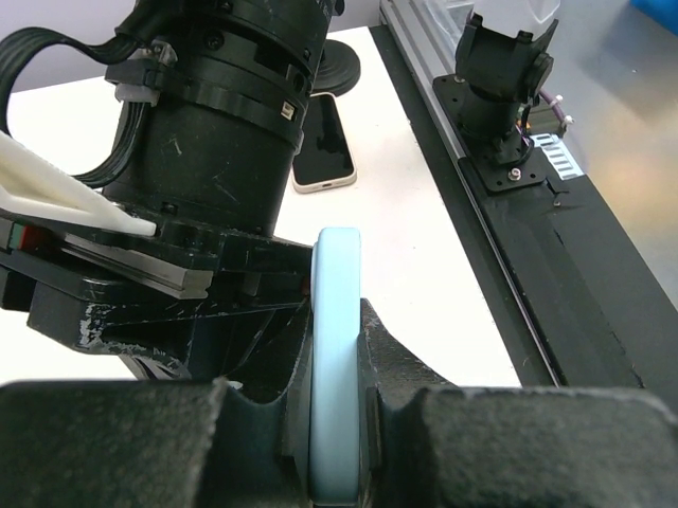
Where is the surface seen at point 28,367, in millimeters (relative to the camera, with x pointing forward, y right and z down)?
(394, -301, 103)

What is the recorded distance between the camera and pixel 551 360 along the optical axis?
376 mm

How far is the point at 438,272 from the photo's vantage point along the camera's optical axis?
423 millimetres

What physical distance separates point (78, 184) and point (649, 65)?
0.71 metres

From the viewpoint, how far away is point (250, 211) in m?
0.13

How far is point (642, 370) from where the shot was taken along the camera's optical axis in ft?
1.19

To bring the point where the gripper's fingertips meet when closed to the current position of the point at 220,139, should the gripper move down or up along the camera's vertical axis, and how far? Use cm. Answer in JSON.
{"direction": "up", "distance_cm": 5.2}

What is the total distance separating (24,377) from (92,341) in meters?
0.39

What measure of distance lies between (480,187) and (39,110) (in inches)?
23.66

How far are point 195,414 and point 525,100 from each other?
467mm

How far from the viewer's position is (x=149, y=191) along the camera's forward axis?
4.59 inches

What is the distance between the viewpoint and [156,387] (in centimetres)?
3.4

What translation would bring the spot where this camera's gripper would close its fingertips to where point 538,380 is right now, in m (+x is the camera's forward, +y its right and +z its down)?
(0.219, 0.178, 0.090)

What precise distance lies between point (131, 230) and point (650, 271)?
47.1 centimetres

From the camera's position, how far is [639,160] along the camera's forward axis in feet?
1.57

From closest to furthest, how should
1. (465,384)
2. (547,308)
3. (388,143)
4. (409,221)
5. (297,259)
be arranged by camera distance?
1. (297,259)
2. (465,384)
3. (547,308)
4. (409,221)
5. (388,143)

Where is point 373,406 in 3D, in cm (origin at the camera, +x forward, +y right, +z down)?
(6.2, 0.5, 2.2)

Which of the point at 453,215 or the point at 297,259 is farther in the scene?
the point at 453,215

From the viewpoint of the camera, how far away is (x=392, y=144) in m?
0.51

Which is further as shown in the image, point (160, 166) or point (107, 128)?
point (107, 128)

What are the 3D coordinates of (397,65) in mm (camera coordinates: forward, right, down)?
(583, 79, -276)

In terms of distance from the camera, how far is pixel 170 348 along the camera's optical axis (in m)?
0.12

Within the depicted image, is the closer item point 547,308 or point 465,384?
point 465,384

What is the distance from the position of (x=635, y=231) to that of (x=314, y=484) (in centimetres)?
47.1

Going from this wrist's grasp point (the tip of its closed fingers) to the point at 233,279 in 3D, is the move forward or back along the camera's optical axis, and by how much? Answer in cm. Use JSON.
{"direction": "back", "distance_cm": 2.2}

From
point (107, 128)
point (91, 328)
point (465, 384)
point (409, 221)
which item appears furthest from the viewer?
point (107, 128)

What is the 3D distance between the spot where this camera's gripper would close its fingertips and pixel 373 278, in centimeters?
27.6
